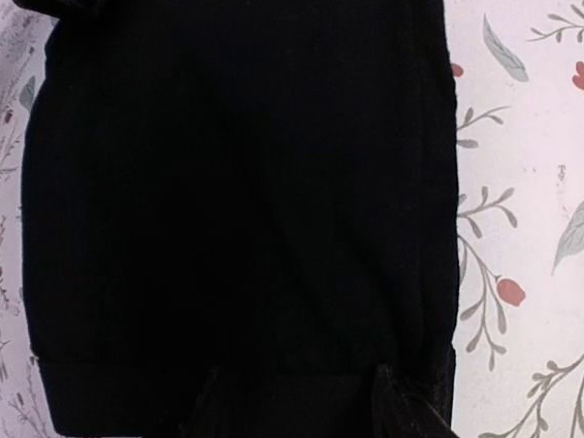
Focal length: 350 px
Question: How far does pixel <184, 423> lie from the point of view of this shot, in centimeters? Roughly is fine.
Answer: about 7 centimeters

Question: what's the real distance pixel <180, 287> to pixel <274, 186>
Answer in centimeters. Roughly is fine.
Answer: about 5 centimeters

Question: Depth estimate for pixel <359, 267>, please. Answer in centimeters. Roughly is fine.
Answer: about 10 centimeters

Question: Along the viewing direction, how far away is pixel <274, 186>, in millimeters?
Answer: about 114 millimeters

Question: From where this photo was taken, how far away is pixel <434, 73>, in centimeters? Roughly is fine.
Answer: about 11 centimeters

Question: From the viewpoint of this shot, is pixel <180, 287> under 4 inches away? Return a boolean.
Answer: false

